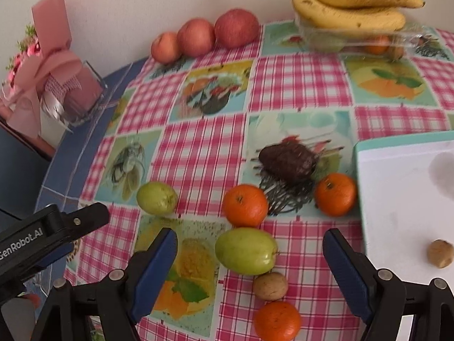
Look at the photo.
Q1. Poking the white tray at column 414, row 203 so it moves away from the image's vertical centre line: left or right side?
A1. left

Q2. Within the frame, could more equal-width items be lined up side by side to the left of the white tray at column 414, row 203 than to its right?
A2. yes

